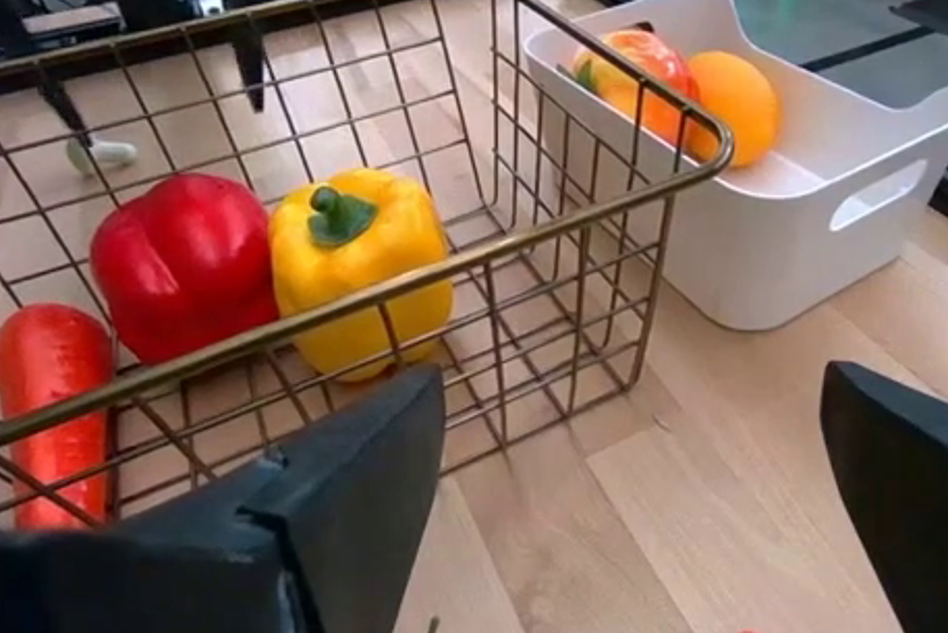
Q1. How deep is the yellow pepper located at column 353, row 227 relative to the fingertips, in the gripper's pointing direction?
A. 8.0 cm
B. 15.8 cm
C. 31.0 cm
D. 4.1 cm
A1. B

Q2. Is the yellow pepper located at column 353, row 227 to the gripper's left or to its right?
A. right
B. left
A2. B

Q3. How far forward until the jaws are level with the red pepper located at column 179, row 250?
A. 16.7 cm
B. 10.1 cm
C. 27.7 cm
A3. A

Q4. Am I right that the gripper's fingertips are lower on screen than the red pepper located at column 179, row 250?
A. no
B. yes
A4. B

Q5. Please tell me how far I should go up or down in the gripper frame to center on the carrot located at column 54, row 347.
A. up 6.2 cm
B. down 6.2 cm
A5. B

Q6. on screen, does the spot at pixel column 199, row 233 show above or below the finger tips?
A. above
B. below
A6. A

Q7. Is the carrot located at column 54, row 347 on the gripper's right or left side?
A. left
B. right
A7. A

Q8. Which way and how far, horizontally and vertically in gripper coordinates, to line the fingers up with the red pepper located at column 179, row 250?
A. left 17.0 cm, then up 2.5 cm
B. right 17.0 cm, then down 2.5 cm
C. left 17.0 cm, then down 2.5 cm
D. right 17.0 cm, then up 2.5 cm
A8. C

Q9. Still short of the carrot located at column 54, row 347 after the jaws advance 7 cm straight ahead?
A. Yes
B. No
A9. A

